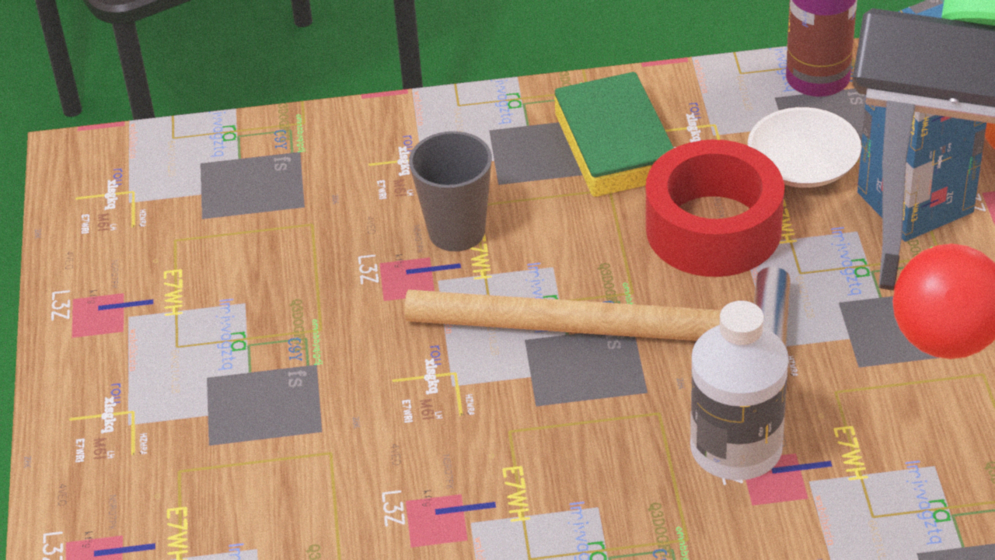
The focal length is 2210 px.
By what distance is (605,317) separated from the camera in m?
1.706

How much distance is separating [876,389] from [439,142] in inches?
15.74

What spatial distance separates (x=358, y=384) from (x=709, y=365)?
29.4cm

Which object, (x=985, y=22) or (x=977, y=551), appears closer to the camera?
(x=985, y=22)

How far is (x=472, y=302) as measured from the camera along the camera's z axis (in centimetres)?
172.1

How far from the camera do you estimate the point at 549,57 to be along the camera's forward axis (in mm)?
3297

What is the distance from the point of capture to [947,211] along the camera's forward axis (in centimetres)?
177.9

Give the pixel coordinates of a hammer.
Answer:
(596, 313)

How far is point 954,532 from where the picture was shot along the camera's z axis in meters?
1.573

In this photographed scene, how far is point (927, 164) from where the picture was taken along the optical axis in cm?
172.6

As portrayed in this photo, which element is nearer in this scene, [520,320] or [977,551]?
[977,551]

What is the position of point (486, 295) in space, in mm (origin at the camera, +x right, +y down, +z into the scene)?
(-9, 12, 1728)

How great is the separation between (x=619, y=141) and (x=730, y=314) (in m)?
0.331

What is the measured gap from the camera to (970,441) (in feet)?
5.351

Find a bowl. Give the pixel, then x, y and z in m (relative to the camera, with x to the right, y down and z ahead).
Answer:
(807,145), at (0.260, -0.113, 1.858)

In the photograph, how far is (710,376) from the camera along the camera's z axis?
5.102ft

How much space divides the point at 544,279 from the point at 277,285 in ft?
0.704

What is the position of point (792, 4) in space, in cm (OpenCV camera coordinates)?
(24.8, -23.2, 186.0)

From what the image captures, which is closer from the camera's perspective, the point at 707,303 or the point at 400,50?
the point at 707,303
